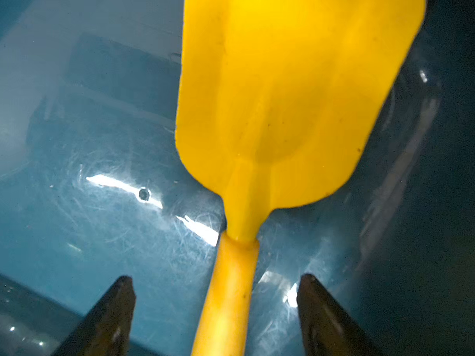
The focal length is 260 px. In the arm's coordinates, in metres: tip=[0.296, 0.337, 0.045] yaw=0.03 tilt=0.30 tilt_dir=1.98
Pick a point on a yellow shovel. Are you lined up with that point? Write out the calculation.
Yellow shovel: at (301, 26)
Going straight down, the gripper lands at: (222, 286)
Offset right in the picture ~ 0.024 m
Offset up in the picture ~ 0.086 m
Picture right, in the arm's axes = (cos(yaw), sin(yaw)) = (cos(0.03), sin(0.03)) = (1.000, 0.030)
Picture up, in the arm's axes = (-sin(yaw), cos(yaw)) = (-0.030, 1.000)
Move = offset right * picture right + offset up * picture up = 0.024 * (1.000, 0.030) + 0.086 * (-0.030, 1.000) = (0.021, 0.087) m
Goal = tip + move = (0.296, 0.337) + (0.021, 0.087) = (0.317, 0.424) m
Length of the move = sqrt(0.021**2 + 0.087**2) = 0.089 m
Lined up (within 0.02 m)? 0.089 >= 0.02, so no
